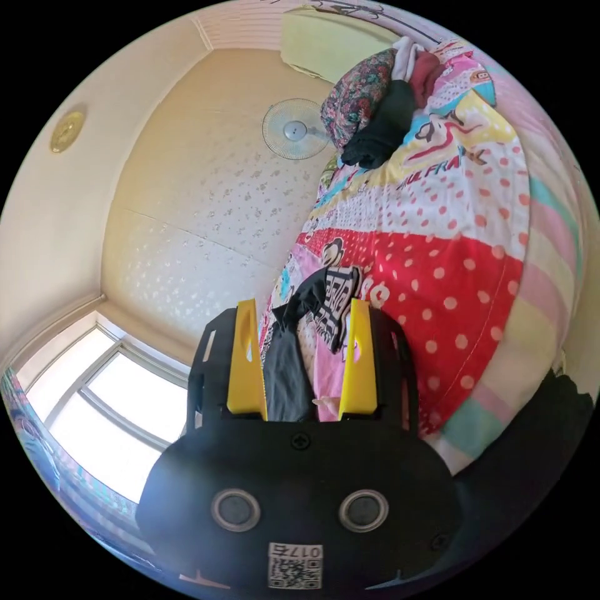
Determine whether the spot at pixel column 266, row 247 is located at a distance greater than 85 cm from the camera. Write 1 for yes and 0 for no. 1
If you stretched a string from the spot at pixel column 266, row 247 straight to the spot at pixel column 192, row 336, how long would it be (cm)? 136.2 cm
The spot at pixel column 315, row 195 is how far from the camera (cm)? 137.8 cm
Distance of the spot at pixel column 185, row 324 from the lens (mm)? 1796 mm
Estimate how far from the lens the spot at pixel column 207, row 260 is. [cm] 156.1 cm
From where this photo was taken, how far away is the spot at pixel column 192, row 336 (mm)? 1858 mm
